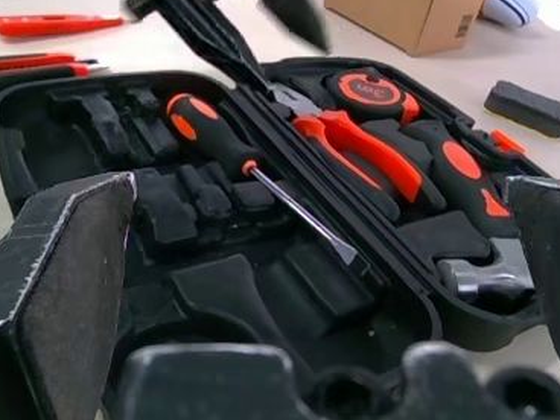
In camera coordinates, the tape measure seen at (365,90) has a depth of 16.4 inches.
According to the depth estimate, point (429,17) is 22.0 inches from the camera.
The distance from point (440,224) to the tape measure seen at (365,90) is 5.5 inches.
